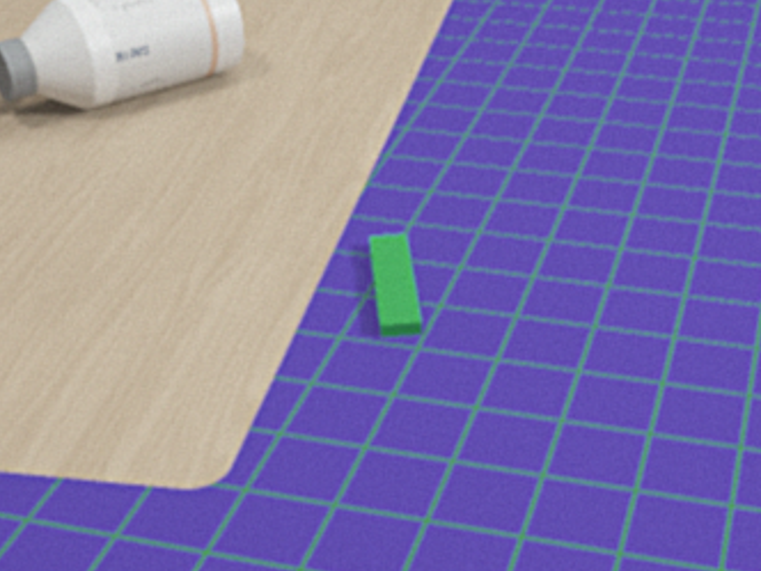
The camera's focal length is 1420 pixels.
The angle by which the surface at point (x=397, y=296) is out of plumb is 90 degrees.
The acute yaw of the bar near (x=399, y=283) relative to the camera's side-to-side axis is 86 degrees.
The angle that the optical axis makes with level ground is 31 degrees.
